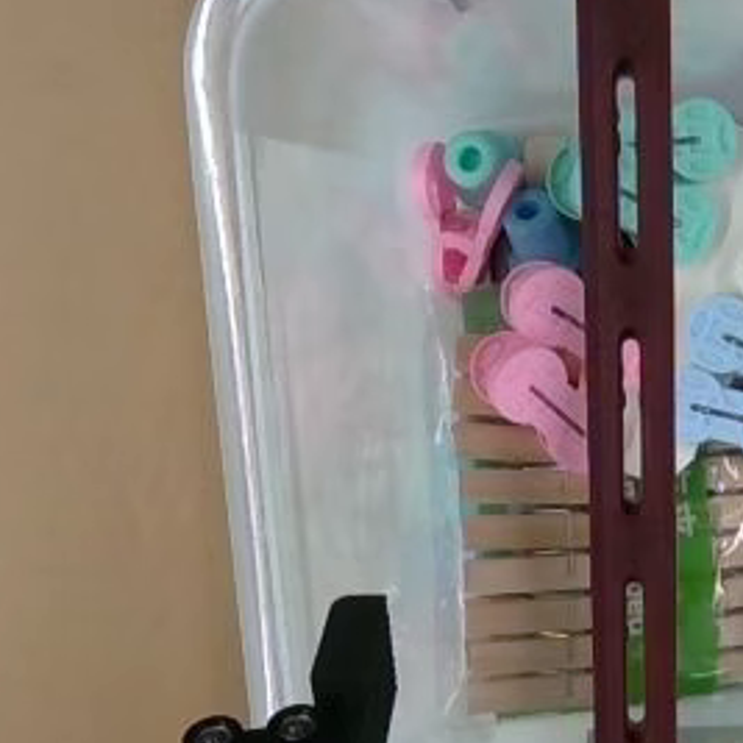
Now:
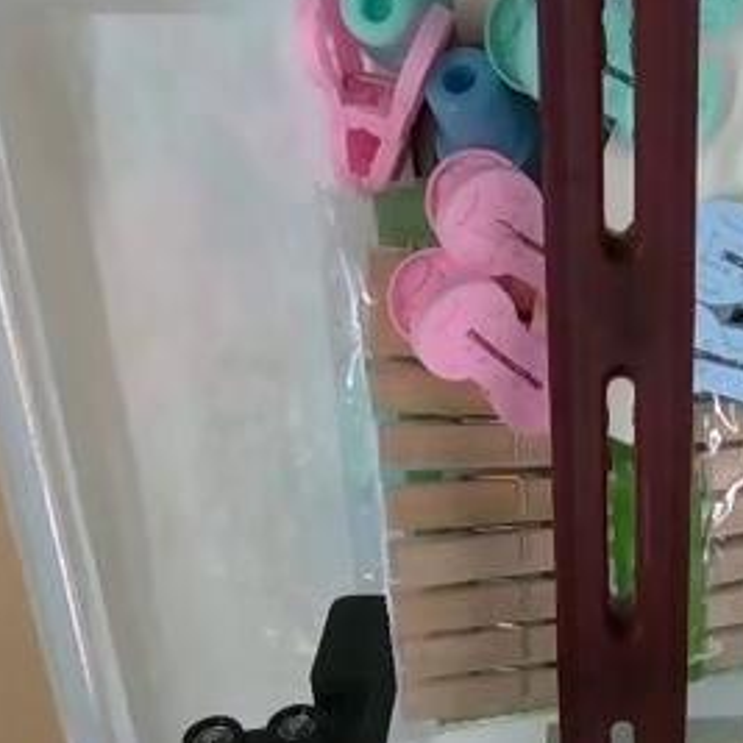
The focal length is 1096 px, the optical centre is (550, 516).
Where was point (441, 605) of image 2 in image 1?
[500, 612]
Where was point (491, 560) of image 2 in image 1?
[543, 577]
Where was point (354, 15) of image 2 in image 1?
[453, 166]
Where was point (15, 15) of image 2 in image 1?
[255, 138]
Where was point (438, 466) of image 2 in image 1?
[504, 501]
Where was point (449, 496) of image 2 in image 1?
[511, 525]
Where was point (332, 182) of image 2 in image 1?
[431, 287]
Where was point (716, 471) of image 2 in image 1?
[724, 513]
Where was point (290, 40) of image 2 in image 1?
[406, 186]
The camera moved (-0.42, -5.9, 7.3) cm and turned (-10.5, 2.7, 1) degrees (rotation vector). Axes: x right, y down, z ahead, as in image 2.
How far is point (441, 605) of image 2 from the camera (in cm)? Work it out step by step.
Match in image 1: (500, 612)
Lens distortion: small
With the camera's turn undone = (500, 612) rotated by (10.5, -2.7, -1) degrees = (448, 412)
Shift in y = 412 - 605 = -193 px
Pixels from centre = 412 - 516 = -104 px
Depth = (focal length * move down - pixels from centre * move ahead) / shift = (1096 * (-5.9) - (-104) * 7.3) / (-193) = (-6466.4 - (-759.2)) / (-193) = -5707.2 / (-193) = 29.6 cm
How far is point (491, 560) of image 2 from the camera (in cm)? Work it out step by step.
Match in image 1: (543, 577)
Lens distortion: small
With the camera's turn undone = (543, 577) rotated by (10.5, -2.7, -1) degrees = (490, 376)
Shift in y = 376 - 560 = -184 px
Pixels from centre = 376 - 516 = -140 px
Depth = (focal length * move down - pixels from centre * move ahead) / shift = (1096 * (-5.9) - (-140) * 7.3) / (-184) = (-6466.4 - (-1022)) / (-184) = -5444.4 / (-184) = 29.6 cm
